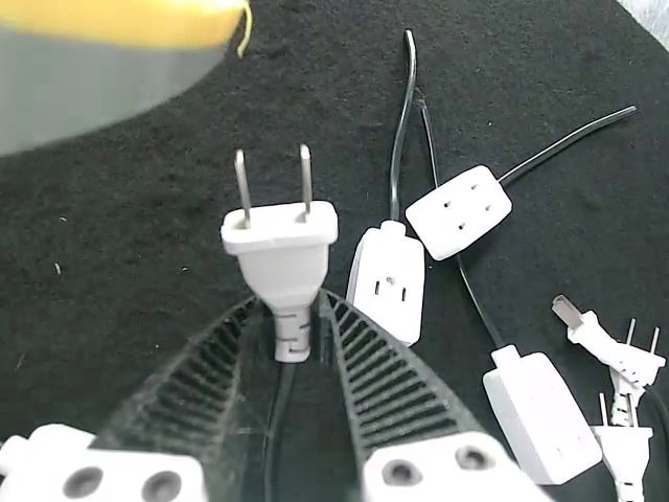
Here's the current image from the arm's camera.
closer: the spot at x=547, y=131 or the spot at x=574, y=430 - the spot at x=574, y=430
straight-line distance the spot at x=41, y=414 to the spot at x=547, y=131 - 28.1 centimetres
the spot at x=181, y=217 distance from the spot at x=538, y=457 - 17.7 centimetres
